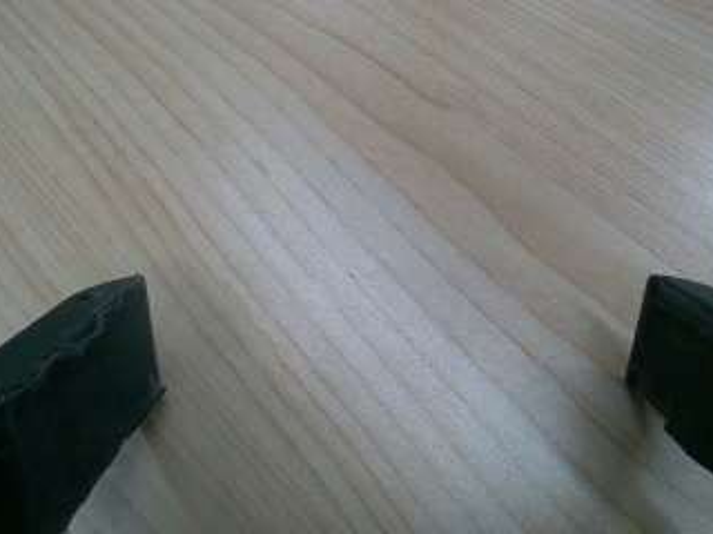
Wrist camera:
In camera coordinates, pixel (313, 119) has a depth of 4.9 inches.
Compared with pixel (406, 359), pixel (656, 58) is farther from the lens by 1.5 inches.
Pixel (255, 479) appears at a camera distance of 3.5 inches.
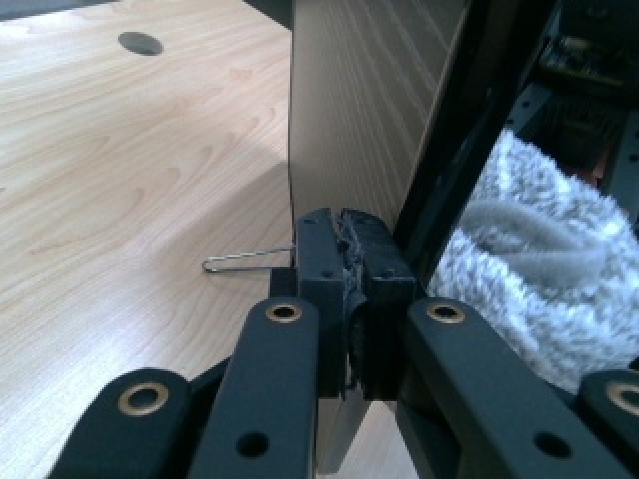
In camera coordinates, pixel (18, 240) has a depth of 10.8 inches.
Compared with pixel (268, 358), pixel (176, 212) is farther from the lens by 11.0 inches.
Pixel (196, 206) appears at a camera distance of 13.9 inches.
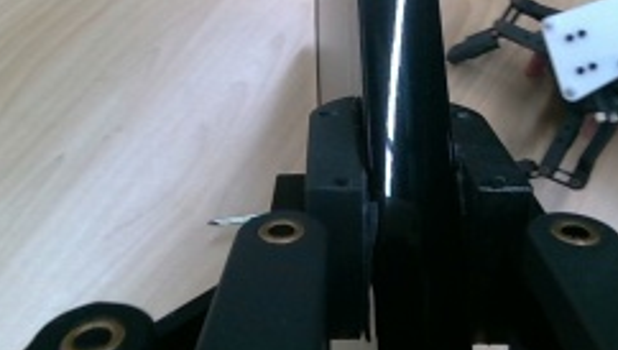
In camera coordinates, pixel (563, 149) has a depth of 14.5 inches.
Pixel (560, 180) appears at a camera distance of 14.9 inches.
